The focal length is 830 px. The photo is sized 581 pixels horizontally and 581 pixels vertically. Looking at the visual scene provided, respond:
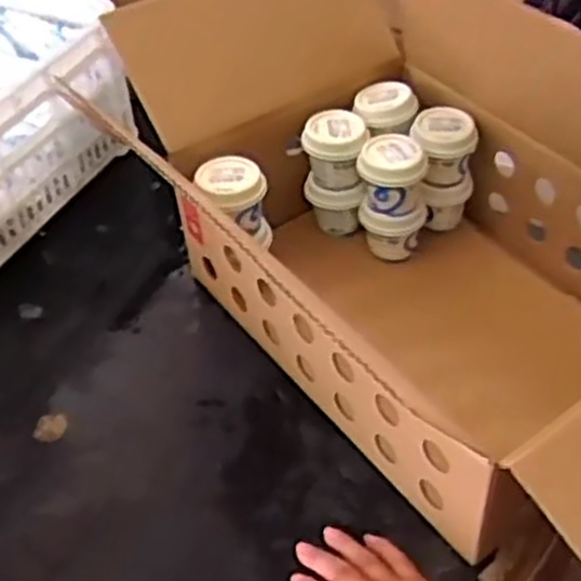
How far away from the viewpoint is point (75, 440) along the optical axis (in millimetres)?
789

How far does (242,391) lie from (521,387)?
0.889 ft

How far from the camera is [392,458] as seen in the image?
27.63 inches

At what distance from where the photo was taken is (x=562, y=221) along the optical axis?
33.18 inches

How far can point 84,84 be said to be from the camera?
1.02 m

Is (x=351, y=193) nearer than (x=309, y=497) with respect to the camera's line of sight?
No

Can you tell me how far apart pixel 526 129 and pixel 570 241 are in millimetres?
134

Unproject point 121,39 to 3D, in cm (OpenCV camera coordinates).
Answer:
(-17.1, -25.6, 88.1)

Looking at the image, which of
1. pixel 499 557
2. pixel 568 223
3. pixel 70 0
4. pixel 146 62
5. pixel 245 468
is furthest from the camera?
pixel 70 0

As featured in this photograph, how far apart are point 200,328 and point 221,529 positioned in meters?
0.23

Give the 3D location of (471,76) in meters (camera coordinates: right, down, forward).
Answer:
(0.179, -0.213, 0.818)

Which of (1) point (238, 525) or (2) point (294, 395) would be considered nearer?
(1) point (238, 525)

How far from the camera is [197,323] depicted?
2.913 ft

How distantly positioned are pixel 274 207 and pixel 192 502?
35.1 centimetres

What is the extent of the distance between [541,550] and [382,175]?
38.5 centimetres

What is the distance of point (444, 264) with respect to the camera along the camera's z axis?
89.0 centimetres

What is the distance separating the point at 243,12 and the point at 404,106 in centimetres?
20.7

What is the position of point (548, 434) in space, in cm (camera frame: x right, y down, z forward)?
(18.3, 10.3, 57.8)

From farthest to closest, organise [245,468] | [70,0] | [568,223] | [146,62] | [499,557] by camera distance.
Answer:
[70,0], [146,62], [568,223], [245,468], [499,557]

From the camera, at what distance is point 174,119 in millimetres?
996

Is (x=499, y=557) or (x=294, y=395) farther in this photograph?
(x=294, y=395)

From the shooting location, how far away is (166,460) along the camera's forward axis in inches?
29.92

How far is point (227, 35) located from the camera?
37.06 inches
